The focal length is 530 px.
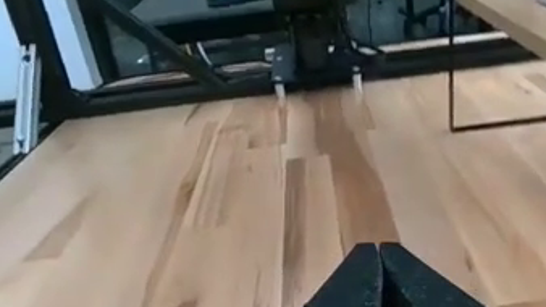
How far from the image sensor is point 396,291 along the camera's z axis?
80mm

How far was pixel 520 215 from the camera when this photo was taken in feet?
1.265

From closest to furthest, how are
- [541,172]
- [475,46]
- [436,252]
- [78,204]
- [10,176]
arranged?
[436,252] → [541,172] → [78,204] → [10,176] → [475,46]

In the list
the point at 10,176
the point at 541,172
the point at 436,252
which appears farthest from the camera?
the point at 10,176

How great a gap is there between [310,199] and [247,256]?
0.295ft

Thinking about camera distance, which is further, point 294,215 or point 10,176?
point 10,176

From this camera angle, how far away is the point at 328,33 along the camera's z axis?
72.5cm

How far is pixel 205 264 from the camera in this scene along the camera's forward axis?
0.399 meters

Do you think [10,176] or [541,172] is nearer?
[541,172]

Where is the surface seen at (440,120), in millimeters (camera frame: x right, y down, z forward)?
(192, -38, 583)

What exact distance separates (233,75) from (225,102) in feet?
0.200

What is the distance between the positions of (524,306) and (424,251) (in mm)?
83

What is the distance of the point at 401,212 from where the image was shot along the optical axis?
41.9 cm

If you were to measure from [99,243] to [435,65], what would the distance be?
1.699ft

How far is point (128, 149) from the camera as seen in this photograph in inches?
25.39

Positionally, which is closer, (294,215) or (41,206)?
(294,215)

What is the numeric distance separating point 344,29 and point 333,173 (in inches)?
11.93

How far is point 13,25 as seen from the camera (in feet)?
2.393

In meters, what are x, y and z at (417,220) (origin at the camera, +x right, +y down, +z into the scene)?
(0.116, 0.054, 0.405)

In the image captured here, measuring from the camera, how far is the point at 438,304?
7.2cm

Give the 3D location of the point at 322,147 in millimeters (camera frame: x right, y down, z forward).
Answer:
(55, -6, 563)

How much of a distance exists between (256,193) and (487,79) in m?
0.381

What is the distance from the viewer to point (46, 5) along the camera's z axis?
0.735 meters
